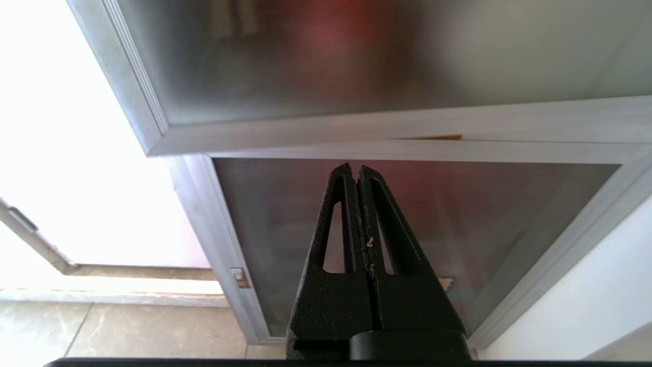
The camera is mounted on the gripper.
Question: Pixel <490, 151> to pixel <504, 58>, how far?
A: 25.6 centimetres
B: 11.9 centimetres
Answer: B

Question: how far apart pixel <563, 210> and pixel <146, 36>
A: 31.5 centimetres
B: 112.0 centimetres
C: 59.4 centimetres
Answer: C

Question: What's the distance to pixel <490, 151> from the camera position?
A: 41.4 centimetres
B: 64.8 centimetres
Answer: A

